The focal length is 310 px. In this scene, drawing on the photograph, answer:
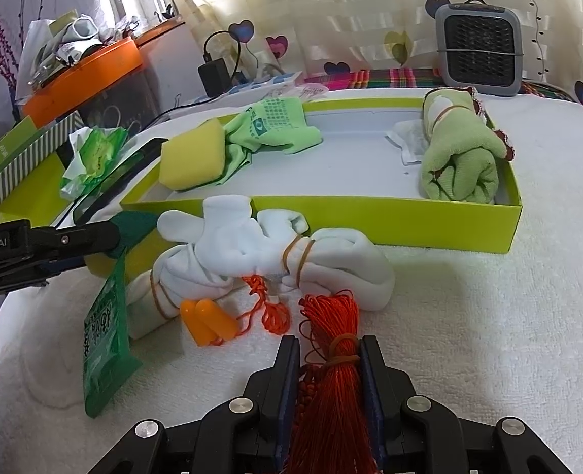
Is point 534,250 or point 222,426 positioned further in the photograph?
point 534,250

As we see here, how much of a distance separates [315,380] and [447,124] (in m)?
0.165

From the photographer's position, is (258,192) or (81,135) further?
(81,135)

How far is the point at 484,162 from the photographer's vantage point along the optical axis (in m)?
0.137

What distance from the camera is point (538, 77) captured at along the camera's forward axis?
1.263ft

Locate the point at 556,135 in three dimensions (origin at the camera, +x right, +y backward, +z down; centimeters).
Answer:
(26.1, -21.7, -11.2)

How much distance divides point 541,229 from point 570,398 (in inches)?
4.19

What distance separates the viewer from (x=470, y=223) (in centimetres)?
13.5

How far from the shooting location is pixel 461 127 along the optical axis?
0.154 m

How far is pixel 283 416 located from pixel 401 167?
0.627 ft

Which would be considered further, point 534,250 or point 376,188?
point 376,188

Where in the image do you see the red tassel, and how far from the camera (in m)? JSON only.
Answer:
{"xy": [333, 413], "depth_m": 0.093}

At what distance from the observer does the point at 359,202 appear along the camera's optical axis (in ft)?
0.493

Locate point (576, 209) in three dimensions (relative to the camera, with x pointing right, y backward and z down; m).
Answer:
(0.193, -0.147, -0.025)

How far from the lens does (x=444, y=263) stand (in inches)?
5.88

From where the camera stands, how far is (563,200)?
15.6 cm

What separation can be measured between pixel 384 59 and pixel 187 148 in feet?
1.365

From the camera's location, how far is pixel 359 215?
0.157 metres
